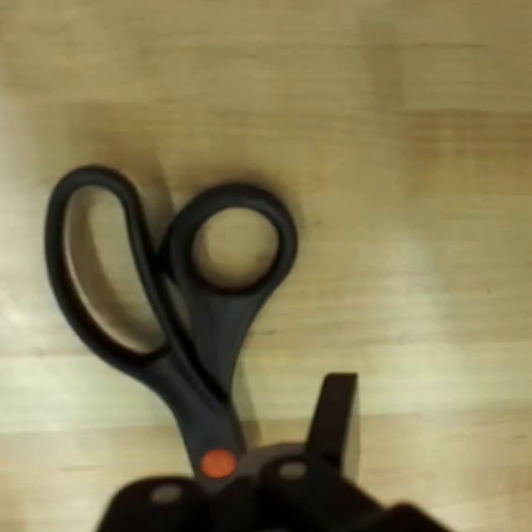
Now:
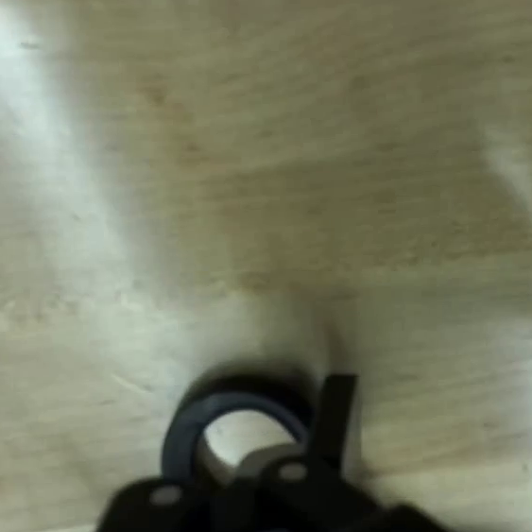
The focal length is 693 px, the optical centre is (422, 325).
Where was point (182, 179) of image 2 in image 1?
[8, 97]
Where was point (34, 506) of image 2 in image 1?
out of view
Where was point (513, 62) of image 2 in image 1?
[258, 58]
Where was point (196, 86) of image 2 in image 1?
[25, 33]
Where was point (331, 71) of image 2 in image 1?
[127, 40]
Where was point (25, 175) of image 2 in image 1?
out of view
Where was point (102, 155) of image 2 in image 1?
out of view
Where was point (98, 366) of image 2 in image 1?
out of view
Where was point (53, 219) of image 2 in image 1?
out of view
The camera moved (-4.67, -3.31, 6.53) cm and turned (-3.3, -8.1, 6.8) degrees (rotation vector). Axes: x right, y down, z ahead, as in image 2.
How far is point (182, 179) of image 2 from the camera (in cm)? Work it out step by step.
Match in image 1: (8, 97)
Lens distortion: small
Without the rotation = (8, 97) rotated by (3.3, 8.1, -6.8) degrees = (101, 113)
Parallax in x = 101 - 182 = -81 px
Pixels from centre = 101 - 422 = -321 px
Depth = (focal length × move right - pixels from centre × move ahead) / parallax = (693 × (-4.67) - (-321) × 6.53) / (-81) = (-3236.31 - (-2096.13)) / (-81) = -1140.18 / (-81) = 14.1 cm
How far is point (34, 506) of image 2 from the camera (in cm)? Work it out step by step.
Match in image 1: out of view, so can't triangulate
Depth by eye ≈ 16.5 cm
